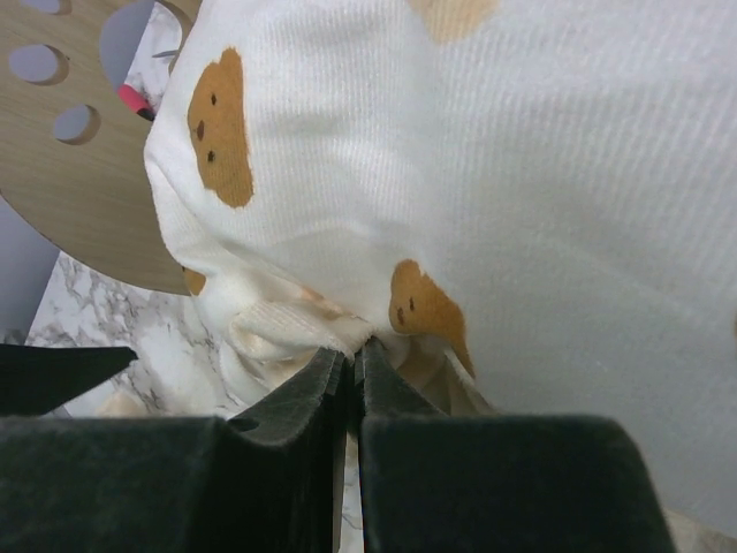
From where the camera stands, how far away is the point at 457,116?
0.250 ft

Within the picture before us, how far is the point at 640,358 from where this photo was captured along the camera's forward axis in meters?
0.076

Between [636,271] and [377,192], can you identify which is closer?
[636,271]

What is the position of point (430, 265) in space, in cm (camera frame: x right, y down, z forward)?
(1.3, -0.3, 10.1)

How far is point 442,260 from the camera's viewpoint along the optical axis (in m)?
0.096

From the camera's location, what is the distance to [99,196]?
7.81 inches

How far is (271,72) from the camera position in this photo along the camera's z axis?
10.3cm

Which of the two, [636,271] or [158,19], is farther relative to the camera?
[158,19]

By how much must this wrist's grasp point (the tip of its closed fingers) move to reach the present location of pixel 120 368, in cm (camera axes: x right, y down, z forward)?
(-12.7, 2.7, 8.6)

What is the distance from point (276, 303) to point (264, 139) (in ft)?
0.170

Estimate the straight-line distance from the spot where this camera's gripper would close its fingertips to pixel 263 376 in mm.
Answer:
35

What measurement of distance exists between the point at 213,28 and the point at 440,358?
11.4cm

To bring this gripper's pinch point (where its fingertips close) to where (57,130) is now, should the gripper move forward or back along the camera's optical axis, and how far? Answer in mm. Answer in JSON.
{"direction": "forward", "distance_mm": 38}

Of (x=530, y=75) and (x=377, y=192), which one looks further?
(x=377, y=192)

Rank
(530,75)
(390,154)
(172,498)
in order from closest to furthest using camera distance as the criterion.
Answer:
1. (172,498)
2. (530,75)
3. (390,154)

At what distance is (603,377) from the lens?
0.277 feet

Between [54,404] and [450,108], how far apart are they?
23.8 cm

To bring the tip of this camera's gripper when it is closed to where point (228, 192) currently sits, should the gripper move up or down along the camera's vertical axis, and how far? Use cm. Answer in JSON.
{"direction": "up", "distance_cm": 4.3}

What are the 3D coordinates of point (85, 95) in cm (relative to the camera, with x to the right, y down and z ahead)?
(-11.5, -7.4, 17.9)

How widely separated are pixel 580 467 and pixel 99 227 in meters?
0.224

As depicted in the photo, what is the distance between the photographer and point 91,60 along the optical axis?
6.95 inches

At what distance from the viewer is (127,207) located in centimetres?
21.0

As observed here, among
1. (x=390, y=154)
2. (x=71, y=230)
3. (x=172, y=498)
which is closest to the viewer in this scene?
(x=172, y=498)

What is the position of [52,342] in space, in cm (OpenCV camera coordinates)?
(-40.1, 7.9, 55.9)

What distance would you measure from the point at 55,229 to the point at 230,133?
0.123 metres

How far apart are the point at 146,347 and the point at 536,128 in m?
0.476

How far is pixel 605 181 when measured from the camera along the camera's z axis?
0.062 metres
